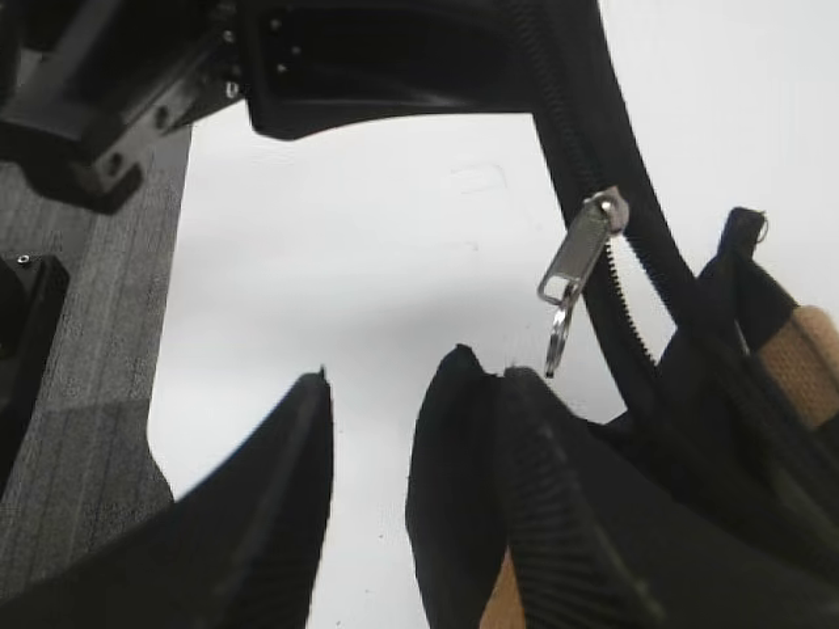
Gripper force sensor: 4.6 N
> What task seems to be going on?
Handling a zippered fabric item
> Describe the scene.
A black and tan fabric item with a zipper lies on a white surface, and its metal pull hangs from the slider. Two dark, ridged gripper fingers reach in from the bottom, and black mechanical parts are visible at the upper left. A grey, striped surface shows along the left side.
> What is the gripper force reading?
4.6 N
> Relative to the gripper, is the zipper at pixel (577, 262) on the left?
no
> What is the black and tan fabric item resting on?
A white surface
